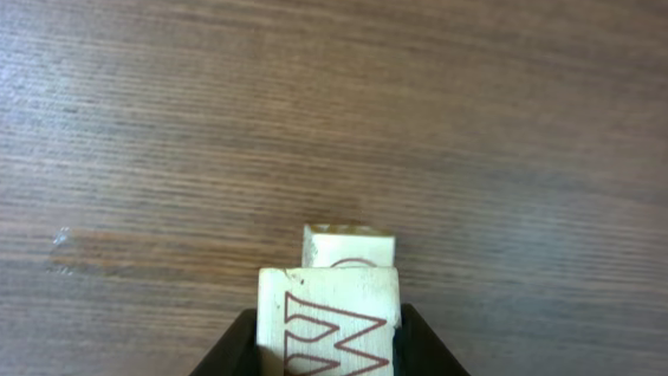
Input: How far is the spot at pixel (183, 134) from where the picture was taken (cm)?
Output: 15.3cm
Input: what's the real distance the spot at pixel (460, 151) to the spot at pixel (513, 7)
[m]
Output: 0.071m
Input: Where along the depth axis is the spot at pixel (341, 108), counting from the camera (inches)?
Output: 6.4in
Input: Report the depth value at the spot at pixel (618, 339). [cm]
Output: 18.6cm
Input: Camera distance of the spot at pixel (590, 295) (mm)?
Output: 183mm
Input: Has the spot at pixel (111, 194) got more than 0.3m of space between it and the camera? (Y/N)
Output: N
